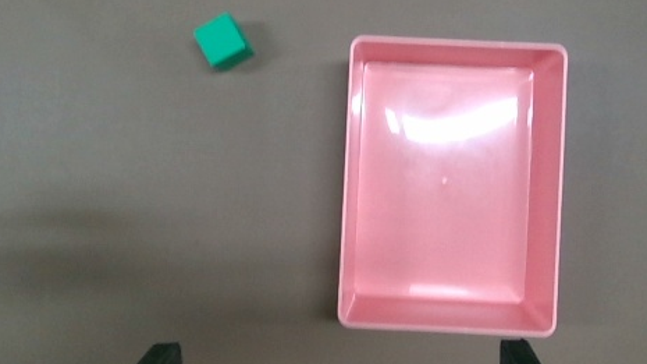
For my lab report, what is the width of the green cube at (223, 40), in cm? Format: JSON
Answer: {"answer_cm": 5.4}
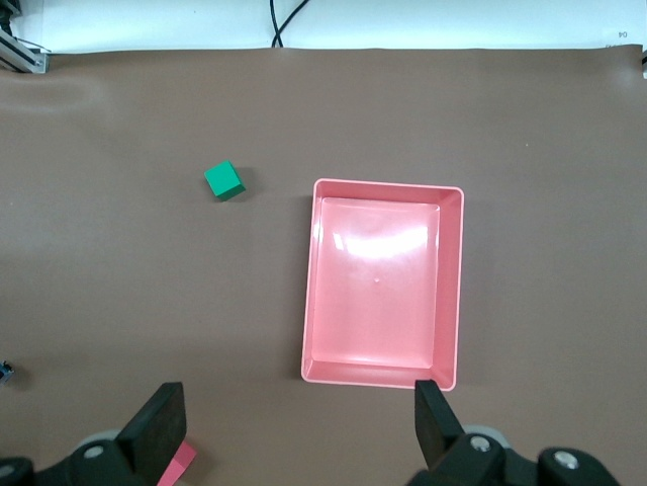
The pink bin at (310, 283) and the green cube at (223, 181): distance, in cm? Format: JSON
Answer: {"answer_cm": 23.7}
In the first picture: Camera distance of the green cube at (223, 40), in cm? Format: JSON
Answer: {"answer_cm": 65.3}
